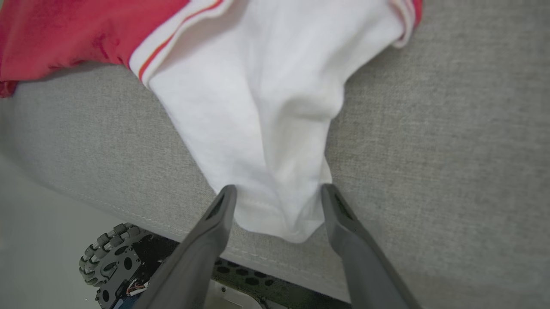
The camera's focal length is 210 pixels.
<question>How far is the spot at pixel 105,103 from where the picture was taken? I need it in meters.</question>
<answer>0.166 meters</answer>
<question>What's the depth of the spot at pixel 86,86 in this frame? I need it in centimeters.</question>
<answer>17.2 centimeters</answer>
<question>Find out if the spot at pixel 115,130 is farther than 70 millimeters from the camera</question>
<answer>yes</answer>
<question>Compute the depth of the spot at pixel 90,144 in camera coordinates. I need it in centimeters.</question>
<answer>18.0 centimeters</answer>
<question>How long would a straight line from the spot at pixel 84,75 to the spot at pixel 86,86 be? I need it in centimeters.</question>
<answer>0.9 centimeters</answer>
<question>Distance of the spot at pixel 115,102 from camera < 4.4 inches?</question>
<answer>no</answer>
